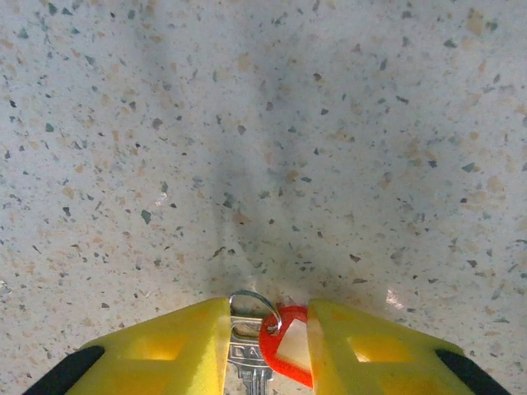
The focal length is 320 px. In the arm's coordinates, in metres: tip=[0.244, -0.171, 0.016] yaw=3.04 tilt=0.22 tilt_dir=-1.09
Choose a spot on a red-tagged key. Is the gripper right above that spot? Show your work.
Red-tagged key: pixel (248, 366)
Where the gripper would land: (270, 300)
Gap right in the picture ≈ -0.007 m
Gap up in the picture ≈ -0.026 m
Picture right, in the arm's axes = (cos(yaw), sin(yaw)) = (cos(3.04), sin(3.04)) = (-0.995, 0.101)
Picture up, in the arm's axes = (-sin(yaw), cos(yaw)) = (-0.101, -0.995)
Move = gap right × picture right + gap up × picture up = -0.007 × (-0.995, 0.101) + (-0.026) × (-0.101, -0.995) = (0.010, 0.025) m
Target = tip + move = (0.244, -0.171) + (0.010, 0.025) = (0.254, -0.146) m
Distance to move = √(0.010² + 0.025²) = 0.027 m
Lined up (within 0.02 m)? 0.027 ≥ 0.02, so no
